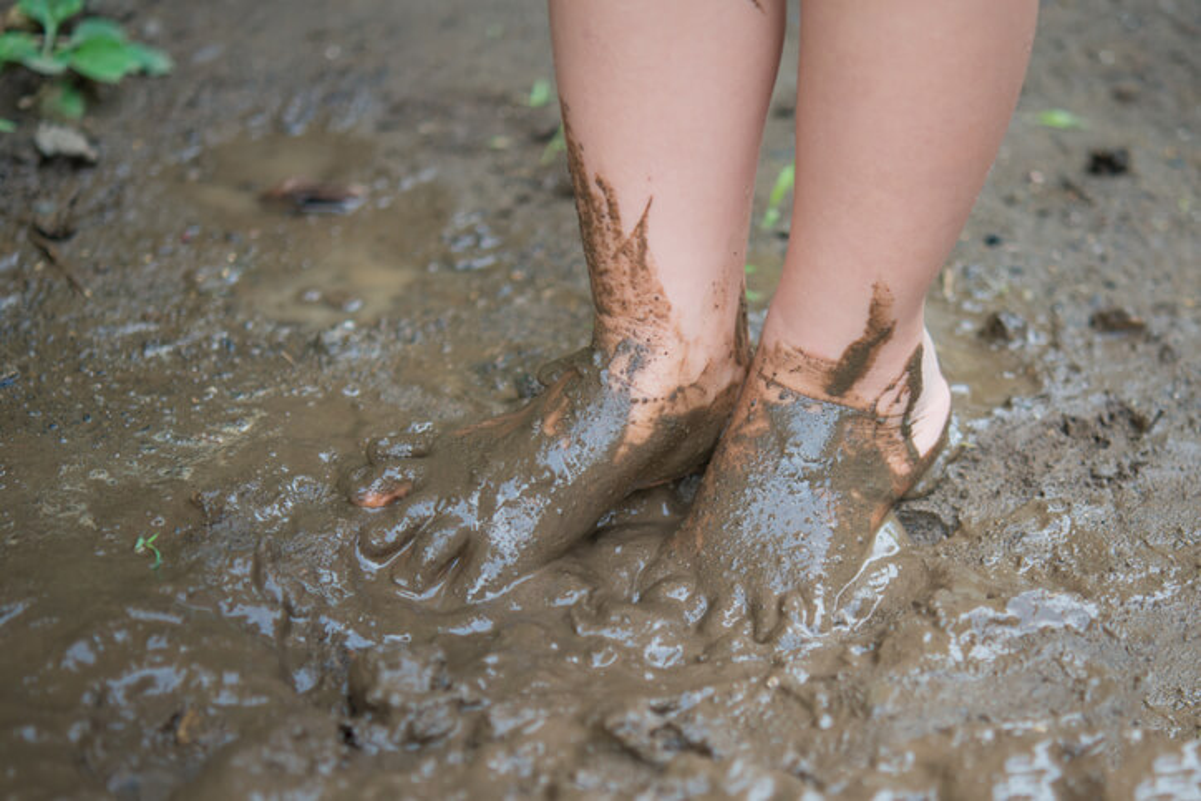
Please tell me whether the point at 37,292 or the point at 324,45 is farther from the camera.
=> The point at 324,45.
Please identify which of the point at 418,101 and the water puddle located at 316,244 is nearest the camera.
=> The water puddle located at 316,244.
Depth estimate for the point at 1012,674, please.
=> 41.4 centimetres.
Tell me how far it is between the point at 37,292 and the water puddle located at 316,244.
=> 12.3 centimetres.
